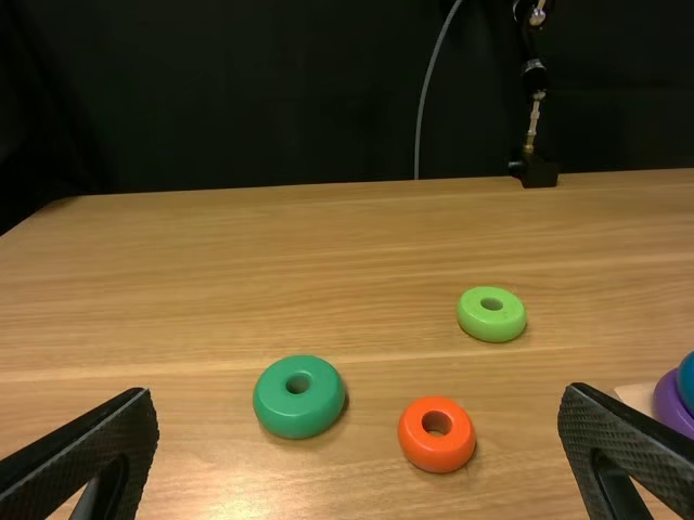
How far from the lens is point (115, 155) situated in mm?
693

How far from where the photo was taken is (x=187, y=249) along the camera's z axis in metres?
0.46

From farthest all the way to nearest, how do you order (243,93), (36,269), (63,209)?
(243,93) > (63,209) > (36,269)

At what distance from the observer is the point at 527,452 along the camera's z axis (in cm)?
24.2

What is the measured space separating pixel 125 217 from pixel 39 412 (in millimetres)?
316

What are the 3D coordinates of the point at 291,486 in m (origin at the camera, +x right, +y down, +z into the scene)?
(-0.032, 0.125, 0.229)

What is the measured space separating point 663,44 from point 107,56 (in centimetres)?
84.7

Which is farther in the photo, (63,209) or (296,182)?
(296,182)

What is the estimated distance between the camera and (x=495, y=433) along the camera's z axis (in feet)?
0.83

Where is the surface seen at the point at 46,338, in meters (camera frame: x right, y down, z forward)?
(-0.248, 0.066, 0.342)

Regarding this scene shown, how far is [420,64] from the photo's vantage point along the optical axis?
0.63 metres

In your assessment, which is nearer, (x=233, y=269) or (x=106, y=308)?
(x=106, y=308)

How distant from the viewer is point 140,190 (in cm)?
72.5

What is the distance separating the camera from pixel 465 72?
64.0 cm

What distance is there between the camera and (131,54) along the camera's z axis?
0.62 metres

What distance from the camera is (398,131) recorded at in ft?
2.24

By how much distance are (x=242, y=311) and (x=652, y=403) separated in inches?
11.61

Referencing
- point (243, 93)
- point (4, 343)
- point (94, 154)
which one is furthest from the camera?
point (94, 154)

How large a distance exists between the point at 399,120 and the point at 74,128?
51.8cm

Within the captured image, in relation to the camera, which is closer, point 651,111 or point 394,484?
point 394,484

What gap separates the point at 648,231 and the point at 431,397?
1.204 feet

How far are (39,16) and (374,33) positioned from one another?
0.47 m

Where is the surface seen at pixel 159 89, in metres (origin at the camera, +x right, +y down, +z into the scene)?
(-0.290, -0.257, 0.641)
